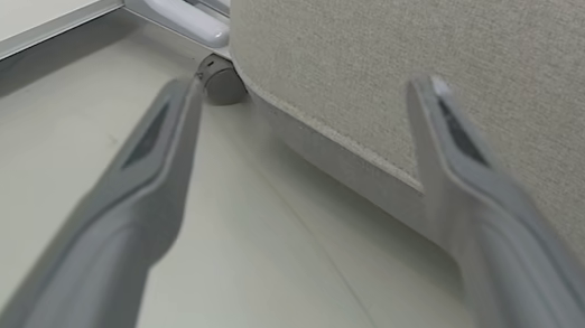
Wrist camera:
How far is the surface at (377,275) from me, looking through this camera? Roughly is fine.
0.49 metres
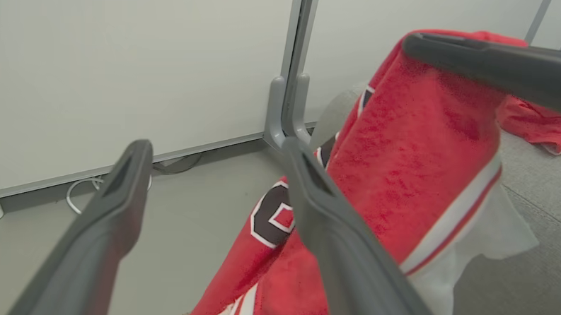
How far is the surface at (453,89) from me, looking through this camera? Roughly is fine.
0.15 metres
